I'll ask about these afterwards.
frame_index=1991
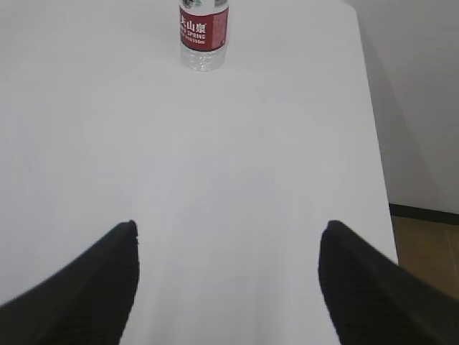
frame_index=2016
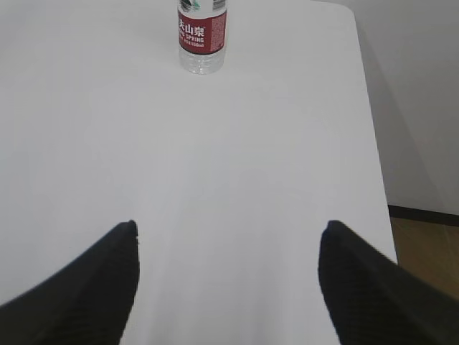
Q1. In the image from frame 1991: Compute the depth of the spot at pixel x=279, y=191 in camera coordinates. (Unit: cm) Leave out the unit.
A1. 38.0

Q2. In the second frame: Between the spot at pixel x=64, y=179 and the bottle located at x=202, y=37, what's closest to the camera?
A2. spot at pixel x=64, y=179

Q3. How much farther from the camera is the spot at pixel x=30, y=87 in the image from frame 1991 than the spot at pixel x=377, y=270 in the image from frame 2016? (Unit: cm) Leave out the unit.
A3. 35.7

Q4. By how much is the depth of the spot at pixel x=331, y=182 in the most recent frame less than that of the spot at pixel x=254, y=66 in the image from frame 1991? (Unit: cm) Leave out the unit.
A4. 11.2

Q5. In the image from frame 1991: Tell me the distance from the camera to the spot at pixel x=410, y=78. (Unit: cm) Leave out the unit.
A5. 74.6

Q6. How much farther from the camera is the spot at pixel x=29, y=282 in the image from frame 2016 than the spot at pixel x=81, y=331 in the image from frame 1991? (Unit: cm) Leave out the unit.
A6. 22.5

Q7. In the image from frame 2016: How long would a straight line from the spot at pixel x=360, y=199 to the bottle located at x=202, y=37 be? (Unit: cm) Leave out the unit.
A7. 27.1

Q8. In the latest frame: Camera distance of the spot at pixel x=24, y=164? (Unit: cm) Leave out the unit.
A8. 37.6

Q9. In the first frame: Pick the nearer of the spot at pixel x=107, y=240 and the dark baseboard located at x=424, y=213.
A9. spot at pixel x=107, y=240

